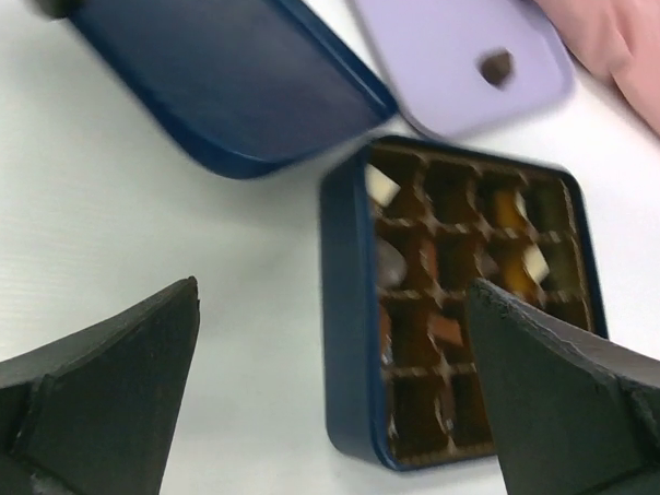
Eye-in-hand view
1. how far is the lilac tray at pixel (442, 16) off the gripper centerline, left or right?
Approximately 93 millimeters to the right.
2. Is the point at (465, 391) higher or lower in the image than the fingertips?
The point at (465, 391) is lower in the image.
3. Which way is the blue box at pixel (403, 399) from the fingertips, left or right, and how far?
I'd say 41 millimeters to the right.
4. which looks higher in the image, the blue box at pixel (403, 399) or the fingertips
In the image, the fingertips appear higher than the blue box at pixel (403, 399).
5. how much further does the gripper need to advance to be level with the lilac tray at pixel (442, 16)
Around 316 millimeters to go.
